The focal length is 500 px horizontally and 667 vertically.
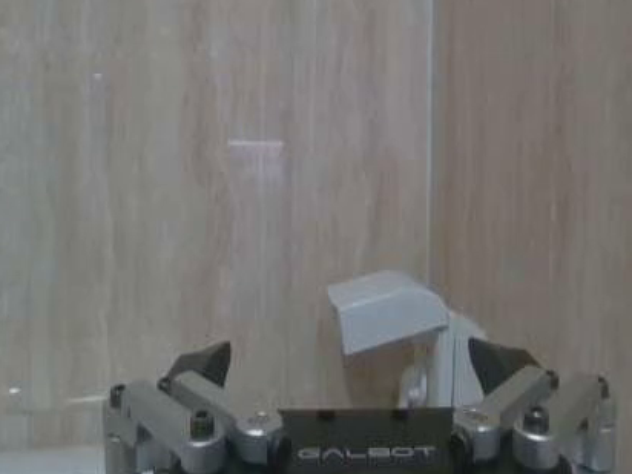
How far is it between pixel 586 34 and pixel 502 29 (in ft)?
0.36

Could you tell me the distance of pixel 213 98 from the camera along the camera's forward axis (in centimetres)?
51.0

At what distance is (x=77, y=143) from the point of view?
0.49 metres

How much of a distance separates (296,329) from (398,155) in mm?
176

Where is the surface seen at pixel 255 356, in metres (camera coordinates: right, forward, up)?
(-0.060, 0.506, -0.090)

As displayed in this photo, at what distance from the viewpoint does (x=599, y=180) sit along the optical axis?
0.30 metres

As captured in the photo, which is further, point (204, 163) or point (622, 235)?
point (204, 163)

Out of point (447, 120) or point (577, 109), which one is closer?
point (577, 109)

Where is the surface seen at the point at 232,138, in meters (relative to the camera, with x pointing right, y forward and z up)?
(-0.085, 0.512, 0.075)

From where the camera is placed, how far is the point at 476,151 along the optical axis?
462mm

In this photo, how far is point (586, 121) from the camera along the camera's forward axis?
31.2cm

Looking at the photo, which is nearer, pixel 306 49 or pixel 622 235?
pixel 622 235

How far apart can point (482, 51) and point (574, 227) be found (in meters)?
0.17

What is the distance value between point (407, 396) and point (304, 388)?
0.356ft

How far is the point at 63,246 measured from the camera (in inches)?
18.92

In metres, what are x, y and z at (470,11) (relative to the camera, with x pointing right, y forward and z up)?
(0.150, 0.471, 0.164)

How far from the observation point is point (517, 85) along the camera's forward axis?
39.1 centimetres

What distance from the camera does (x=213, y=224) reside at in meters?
0.51

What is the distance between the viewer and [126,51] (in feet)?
1.63

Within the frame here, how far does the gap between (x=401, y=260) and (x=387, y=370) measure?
0.291 ft

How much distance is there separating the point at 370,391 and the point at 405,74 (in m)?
0.26
